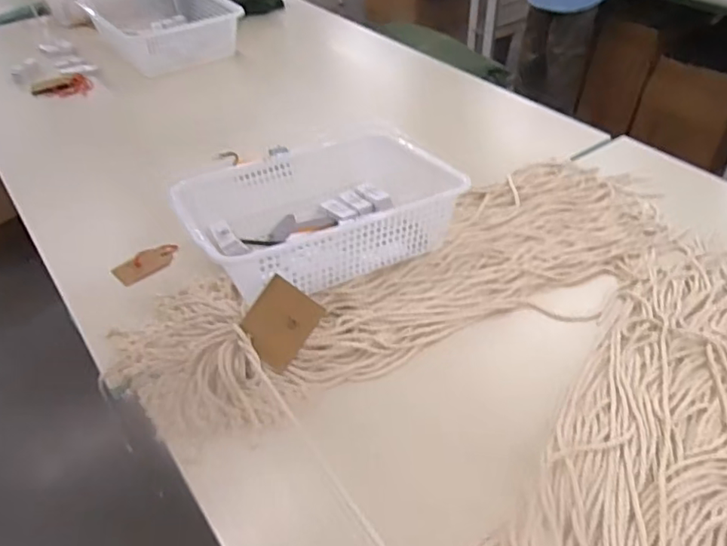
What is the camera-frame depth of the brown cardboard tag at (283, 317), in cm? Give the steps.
Edge pixels: (307, 295), (260, 359)
Real size parallel to the image plane ≈ 11.0 cm
Size in the image = √((307 − 260)² + (359 − 295)²) = 79 px
Focal length ≈ 560 px
Depth = focal length × real size ÷ size in the image = 560 × 11.0 ÷ 79 = 78.0 cm
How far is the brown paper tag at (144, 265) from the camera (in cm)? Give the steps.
Edge pixels: (116, 278), (177, 246)
Real size parallel to the image plane ≈ 12.2 cm
Size in the image = √((177 − 116)² + (278 − 246)²) = 69 px
Depth = focal length × real size ÷ size in the image = 560 × 12.2 ÷ 69 = 99.0 cm
